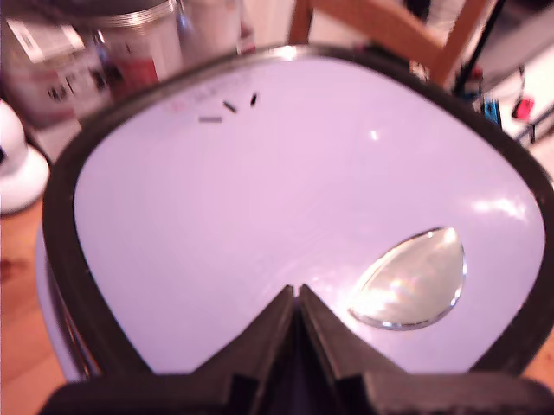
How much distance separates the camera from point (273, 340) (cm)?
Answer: ~9.3 centimeters
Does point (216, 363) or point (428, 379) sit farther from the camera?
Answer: point (216, 363)
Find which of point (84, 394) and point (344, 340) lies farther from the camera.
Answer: point (344, 340)
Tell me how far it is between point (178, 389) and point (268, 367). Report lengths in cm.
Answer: ~3.0 centimeters
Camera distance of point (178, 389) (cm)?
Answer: ~5.6 centimeters
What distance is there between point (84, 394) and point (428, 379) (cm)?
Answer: ~4.9 centimeters
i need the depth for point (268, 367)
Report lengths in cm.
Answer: ~8.3 centimeters
